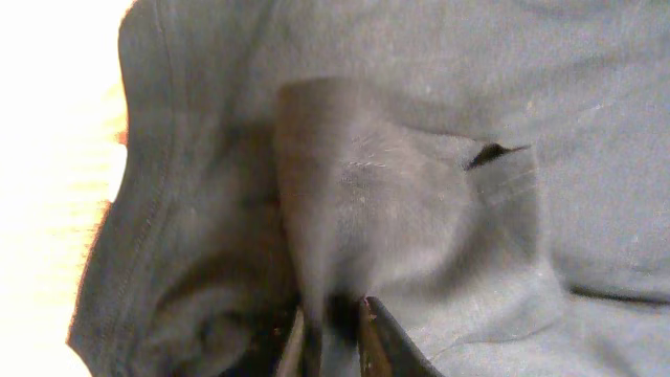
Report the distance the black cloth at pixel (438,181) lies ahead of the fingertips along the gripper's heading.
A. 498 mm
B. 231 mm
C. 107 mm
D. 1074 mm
C
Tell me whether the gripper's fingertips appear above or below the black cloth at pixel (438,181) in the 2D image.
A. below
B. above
A
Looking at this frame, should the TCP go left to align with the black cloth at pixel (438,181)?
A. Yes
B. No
B
